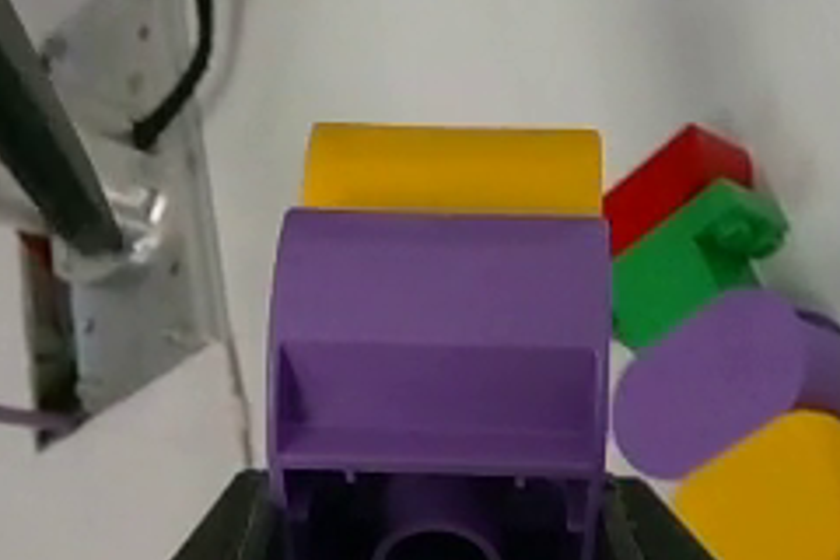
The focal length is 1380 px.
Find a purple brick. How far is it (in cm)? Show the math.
Position in the image: (439, 341)
Endpoints: (271, 461), (603, 470)
Apparent span = √((603 - 271)² + (470 - 461)²) = 332 px
Real span ≈ 3.1 cm
Distance = focal length · real span / apparent span = 1380 · 3.1 / 332 = 12.9 cm
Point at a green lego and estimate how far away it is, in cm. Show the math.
Position in the image: (705, 253)
Endpoints: (661, 225), (715, 294)
Apparent span = √((715 - 661)² + (294 - 225)²) = 88 px
Real span ≈ 2.5 cm
Distance = focal length · real span / apparent span = 1380 · 2.5 / 88 = 39.2 cm
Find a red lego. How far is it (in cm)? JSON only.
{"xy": [673, 176], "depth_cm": 38.7}
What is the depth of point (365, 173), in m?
0.146
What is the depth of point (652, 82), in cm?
43.7
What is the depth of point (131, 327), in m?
0.581
